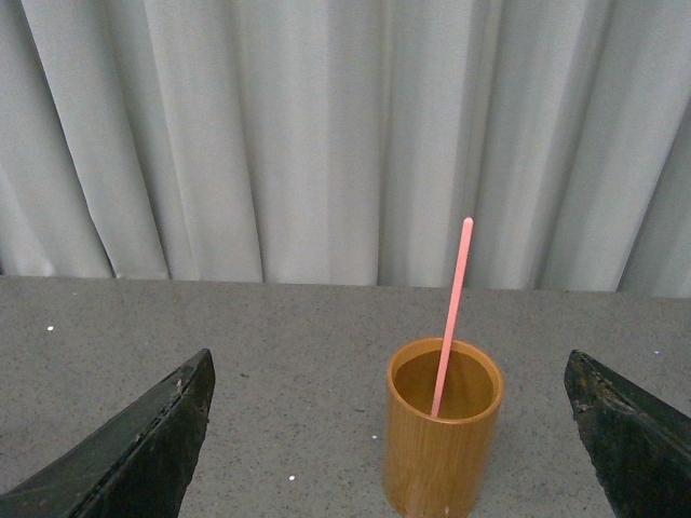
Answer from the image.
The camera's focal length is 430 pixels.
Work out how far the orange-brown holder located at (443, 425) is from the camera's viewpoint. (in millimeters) Around 271 millimeters.
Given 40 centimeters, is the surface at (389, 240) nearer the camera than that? no
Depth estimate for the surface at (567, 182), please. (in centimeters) About 60.6 centimeters.
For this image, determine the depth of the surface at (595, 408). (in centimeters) The surface at (595, 408) sits about 8.8 centimeters away.
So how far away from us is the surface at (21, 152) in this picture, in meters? I'd estimate 0.546 meters.
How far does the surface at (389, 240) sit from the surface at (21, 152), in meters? Approximately 0.502 meters.
